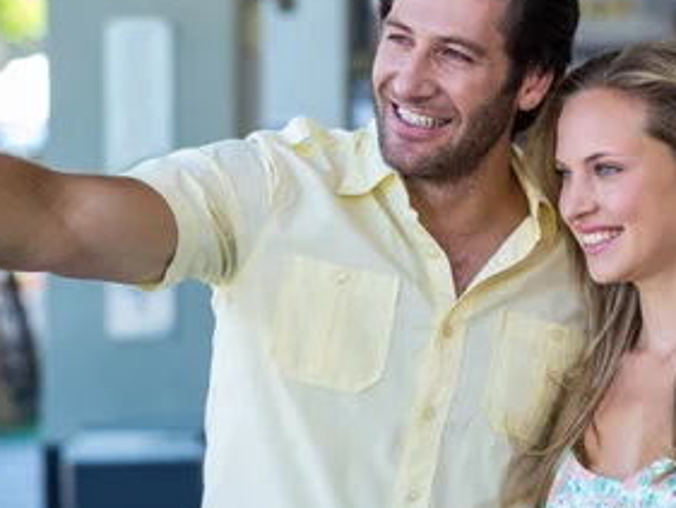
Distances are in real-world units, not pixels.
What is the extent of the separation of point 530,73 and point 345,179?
0.26 m

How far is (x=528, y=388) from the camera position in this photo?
96.0 inches

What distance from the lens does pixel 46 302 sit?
616 centimetres

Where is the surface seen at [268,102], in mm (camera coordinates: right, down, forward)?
(-326, -709, 9480)

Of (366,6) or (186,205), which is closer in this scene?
(186,205)

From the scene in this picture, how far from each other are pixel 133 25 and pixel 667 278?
3.97 metres

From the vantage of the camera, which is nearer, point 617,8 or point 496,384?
point 496,384

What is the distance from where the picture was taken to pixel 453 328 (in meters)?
2.40

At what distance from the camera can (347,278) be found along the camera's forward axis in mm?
2404

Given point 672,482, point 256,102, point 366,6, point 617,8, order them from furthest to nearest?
1. point 617,8
2. point 366,6
3. point 256,102
4. point 672,482

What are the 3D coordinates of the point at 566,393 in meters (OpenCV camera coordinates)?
(0.28, 0.17, 2.47)

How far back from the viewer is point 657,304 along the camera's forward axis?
2.45m

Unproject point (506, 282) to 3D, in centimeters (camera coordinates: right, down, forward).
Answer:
(20, 3, 247)

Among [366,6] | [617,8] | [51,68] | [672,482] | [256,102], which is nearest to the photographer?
[672,482]

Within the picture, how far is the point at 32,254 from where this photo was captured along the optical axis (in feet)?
7.08

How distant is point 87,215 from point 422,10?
479mm

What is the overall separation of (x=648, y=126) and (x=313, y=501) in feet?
1.92

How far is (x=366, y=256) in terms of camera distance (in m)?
2.41

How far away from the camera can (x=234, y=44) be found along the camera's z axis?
621 centimetres

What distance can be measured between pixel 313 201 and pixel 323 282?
0.10 metres

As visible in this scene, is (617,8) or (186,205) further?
(617,8)

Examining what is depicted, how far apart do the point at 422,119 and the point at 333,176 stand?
0.14 metres

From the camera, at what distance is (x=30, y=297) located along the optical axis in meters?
18.8
